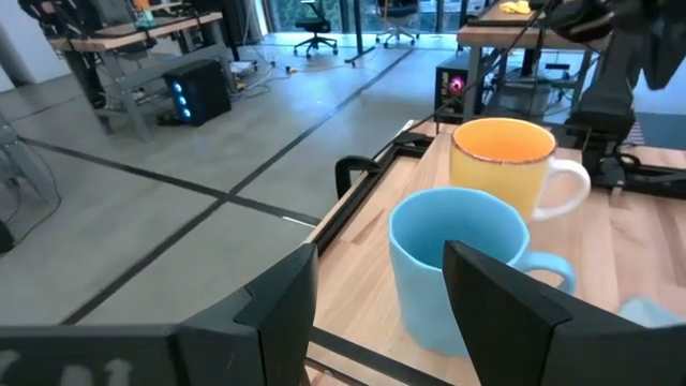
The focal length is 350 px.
**Question:** What lateral offset separates the yellow cup from the gripper's fingertips? Roughly is fine. Answer in a sentence.
**Answer:** To line the gripper up with the yellow cup, it needs to move 113mm right.

**Question:** Lateral shift needed to align the end effector with the blue mug? Roughly is fine. Answer in a sentence.
**Answer:** Seen from the wrist camera, the blue mug is offset from the fingertips by 63mm right.

**Question:** tcp to the blue mug along the approach axis, how far
Roughly is fine. Answer in a sentence.
**Answer:** For the fingertips to be even with the blue mug, the arm must advance 144mm.

**Question:** How much does the wrist need to advance for the fingertips to be even with the yellow cup? Roughly is fine. Answer in a sentence.
**Answer:** The forward offset of the yellow cup from the gripper's fingertips along the approach axis is 169mm.

